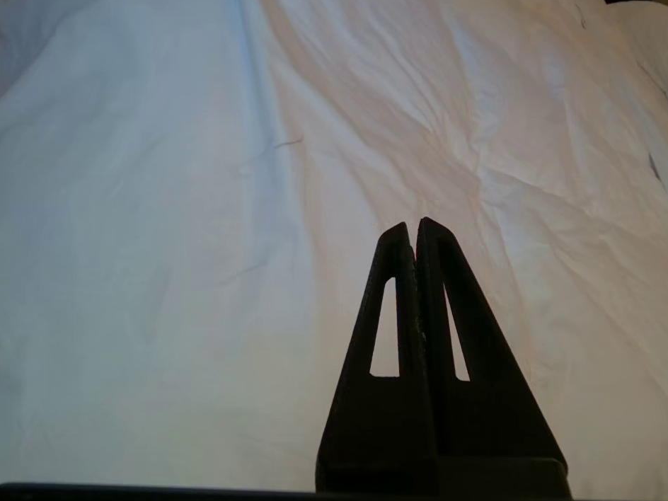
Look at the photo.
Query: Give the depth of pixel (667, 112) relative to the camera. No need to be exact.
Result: Somewhere near 143 cm.
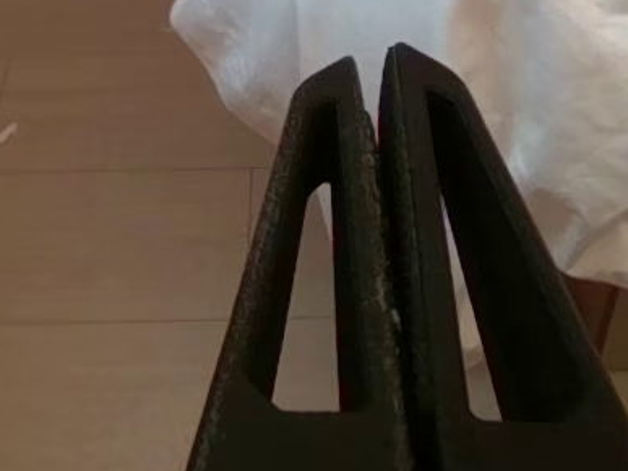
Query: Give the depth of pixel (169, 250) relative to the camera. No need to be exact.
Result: Somewhere near 103 cm.
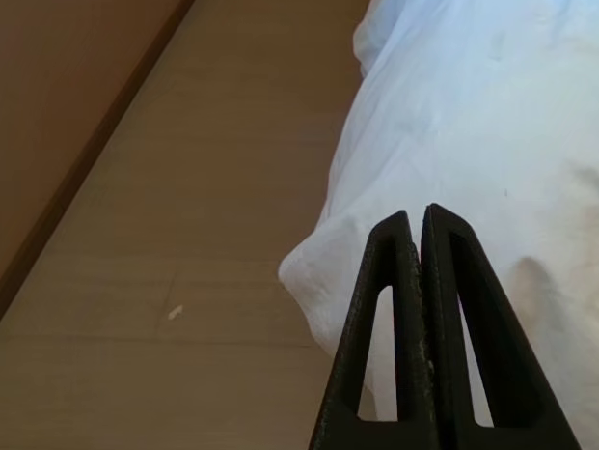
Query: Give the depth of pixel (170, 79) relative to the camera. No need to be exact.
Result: Somewhere near 167 cm.
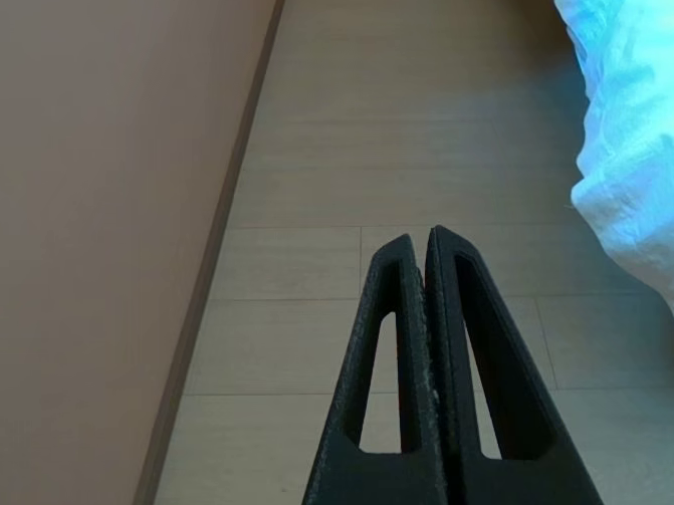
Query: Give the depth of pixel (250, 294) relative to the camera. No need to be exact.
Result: Somewhere near 111 cm.
